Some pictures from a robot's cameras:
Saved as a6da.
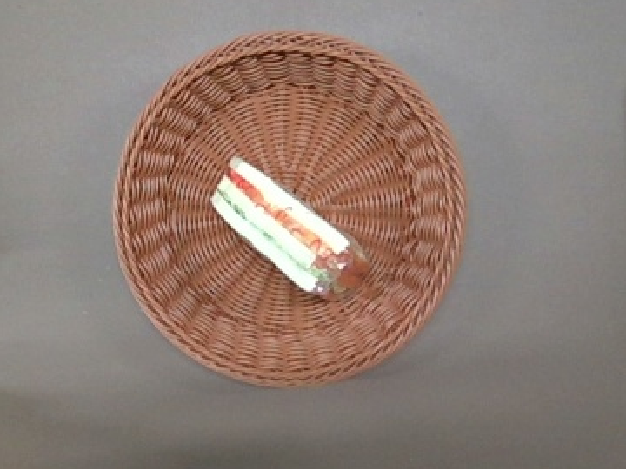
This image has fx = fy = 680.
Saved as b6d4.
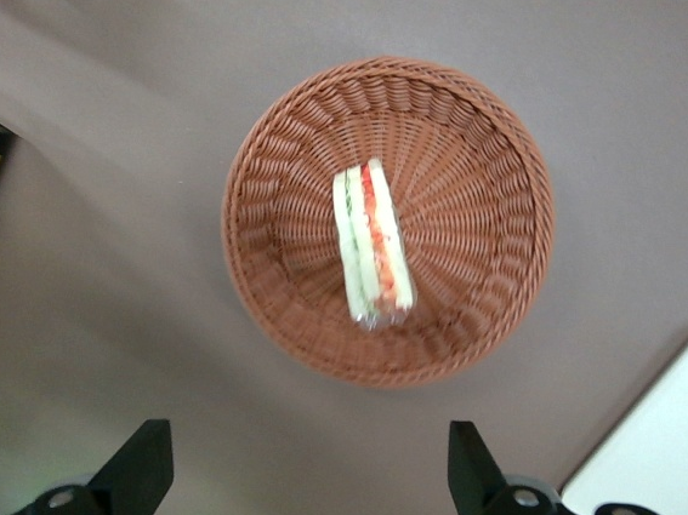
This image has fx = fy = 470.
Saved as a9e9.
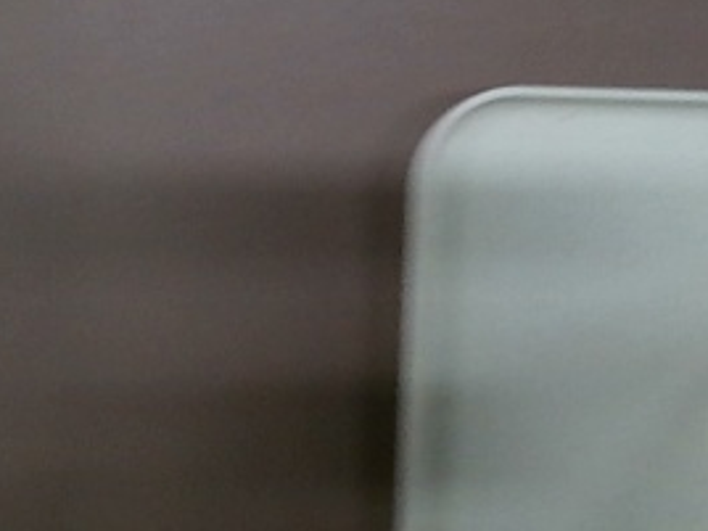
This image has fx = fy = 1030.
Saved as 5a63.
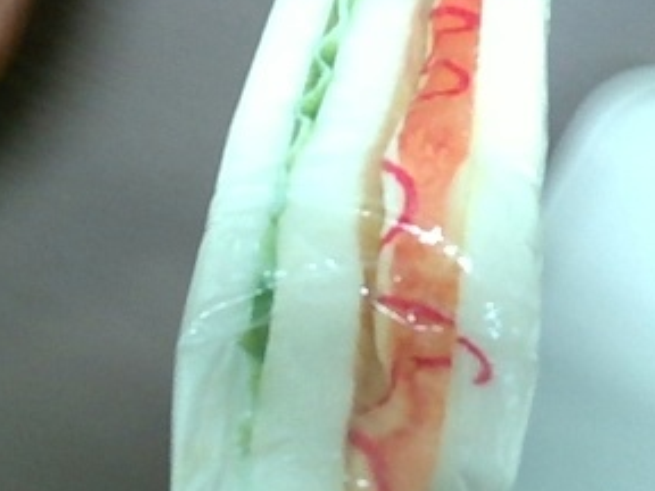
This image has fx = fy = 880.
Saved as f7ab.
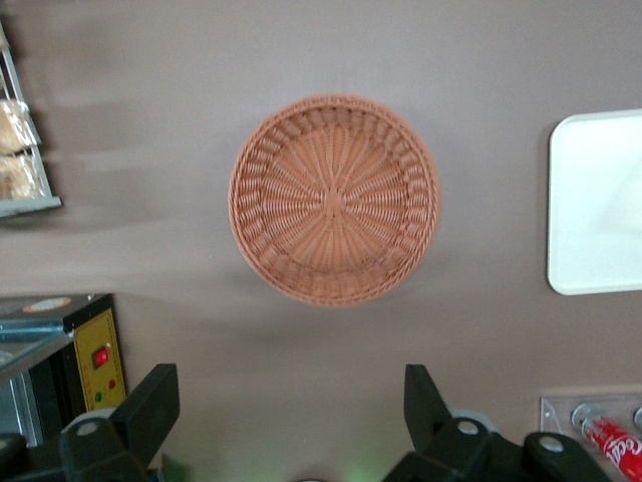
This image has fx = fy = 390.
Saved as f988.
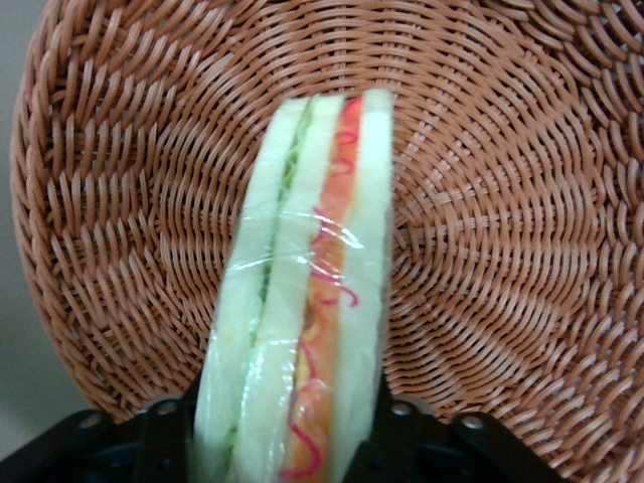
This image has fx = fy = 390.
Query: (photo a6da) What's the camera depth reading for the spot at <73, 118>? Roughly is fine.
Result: About 606 mm
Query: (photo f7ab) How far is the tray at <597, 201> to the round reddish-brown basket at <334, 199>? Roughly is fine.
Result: About 392 mm
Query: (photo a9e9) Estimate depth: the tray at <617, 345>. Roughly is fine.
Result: About 362 mm
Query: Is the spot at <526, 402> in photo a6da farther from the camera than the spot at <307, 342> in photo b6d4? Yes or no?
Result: Yes
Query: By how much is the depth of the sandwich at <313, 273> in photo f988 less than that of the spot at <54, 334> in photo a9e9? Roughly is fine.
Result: 235 mm
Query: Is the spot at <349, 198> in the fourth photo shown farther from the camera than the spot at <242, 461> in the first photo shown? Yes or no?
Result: No
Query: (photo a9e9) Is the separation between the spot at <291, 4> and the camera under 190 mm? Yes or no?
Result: No
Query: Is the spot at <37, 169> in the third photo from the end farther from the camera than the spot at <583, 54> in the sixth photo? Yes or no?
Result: Yes
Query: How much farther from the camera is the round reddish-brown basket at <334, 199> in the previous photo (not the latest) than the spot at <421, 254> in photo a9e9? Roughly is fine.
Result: 229 mm
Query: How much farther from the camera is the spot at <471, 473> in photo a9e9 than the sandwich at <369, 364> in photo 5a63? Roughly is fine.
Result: 255 mm
